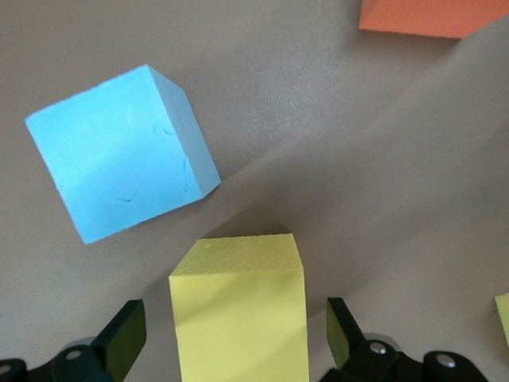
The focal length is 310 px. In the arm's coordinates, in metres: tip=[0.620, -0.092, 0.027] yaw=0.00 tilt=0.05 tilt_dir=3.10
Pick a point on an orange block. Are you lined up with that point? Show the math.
Orange block: at (429, 16)
Spot straight below the gripper: (236, 304)
Gap right in the picture: about 0.094 m
Gap up in the picture: about 0.142 m
Picture right, in the arm's axes = (cos(yaw), sin(yaw)) = (cos(0.00), sin(0.00)) = (1.000, 0.000)
Picture up, in the arm's axes = (-sin(yaw), cos(yaw)) = (0.000, 1.000)
Move = gap right * picture right + gap up * picture up = 0.094 * (1.000, 0.000) + 0.142 * (0.000, 1.000) = (0.094, 0.142) m
Goal = tip + move = (0.620, -0.092) + (0.094, 0.142) = (0.714, 0.050) m
Distance to move = sqrt(0.094^2 + 0.142^2) = 0.170 m
Lined up (within 0.02 m)? 0.170 >= 0.02, so no
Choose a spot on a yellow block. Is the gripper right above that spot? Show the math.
Yellow block: at (238, 302)
Spot straight below the gripper: (236, 304)
Gap right in the picture: about 0.005 m
Gap up in the picture: about 0.013 m
Picture right, in the arm's axes = (cos(yaw), sin(yaw)) = (cos(0.00), sin(0.00)) = (1.000, 0.000)
Picture up, in the arm's axes = (-sin(yaw), cos(yaw)) = (0.000, 1.000)
Move = gap right * picture right + gap up * picture up = 0.005 * (1.000, 0.000) + 0.013 * (0.000, 1.000) = (0.005, 0.013) m
Goal = tip + move = (0.620, -0.092) + (0.005, 0.013) = (0.625, -0.079) m
Distance to move = sqrt(0.005^2 + 0.013^2) = 0.014 m
Lined up (within 0.02 m)? 0.014 < 0.02, so yes
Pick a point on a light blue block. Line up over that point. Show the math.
Light blue block: at (119, 152)
Spot straight below the gripper: (236, 304)
Gap right in the picture: about -0.045 m
Gap up in the picture: about 0.080 m
Picture right, in the arm's axes = (cos(yaw), sin(yaw)) = (cos(0.00), sin(0.00)) = (1.000, 0.000)
Picture up, in the arm's axes = (-sin(yaw), cos(yaw)) = (0.000, 1.000)
Move = gap right * picture right + gap up * picture up = -0.045 * (1.000, 0.000) + 0.080 * (0.000, 1.000) = (-0.045, 0.080) m
Goal = tip + move = (0.620, -0.092) + (-0.045, 0.080) = (0.575, -0.012) m
Distance to move = sqrt((-0.045)^2 + 0.080^2) = 0.092 m
Lined up to begin with (within 0.02 m)? 0.092 >= 0.02, so no
